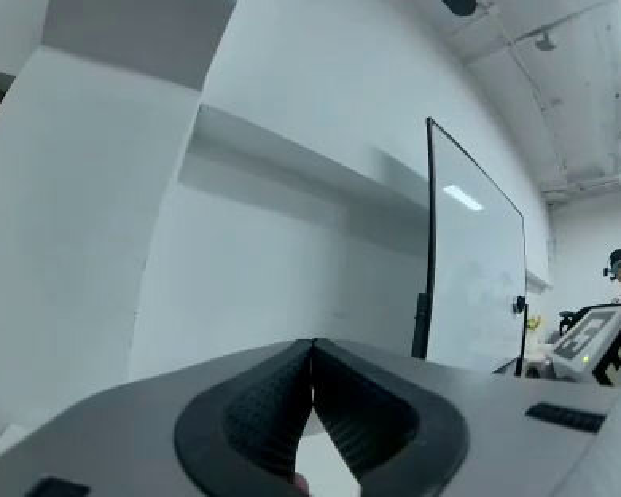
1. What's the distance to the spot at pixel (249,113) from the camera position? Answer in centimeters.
50.9 centimeters
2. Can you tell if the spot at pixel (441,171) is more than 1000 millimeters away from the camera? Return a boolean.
false
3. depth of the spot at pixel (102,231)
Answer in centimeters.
33.3 centimeters
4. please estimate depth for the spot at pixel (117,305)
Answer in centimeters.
34.1 centimeters
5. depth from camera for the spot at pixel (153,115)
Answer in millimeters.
374 millimeters
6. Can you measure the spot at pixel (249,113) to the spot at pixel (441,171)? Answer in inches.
23.8 inches
